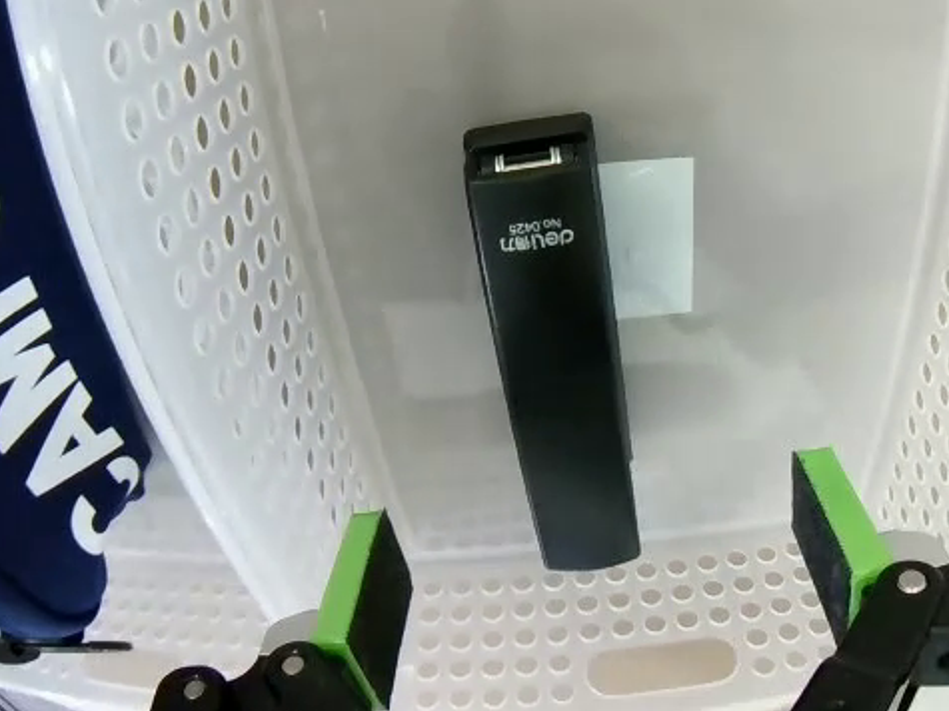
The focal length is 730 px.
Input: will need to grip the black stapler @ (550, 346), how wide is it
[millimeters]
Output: 28
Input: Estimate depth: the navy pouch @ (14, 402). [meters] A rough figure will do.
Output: 0.16
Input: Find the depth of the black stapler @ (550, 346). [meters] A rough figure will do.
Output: 0.17
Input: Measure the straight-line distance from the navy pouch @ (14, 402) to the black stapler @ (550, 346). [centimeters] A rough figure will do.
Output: 15
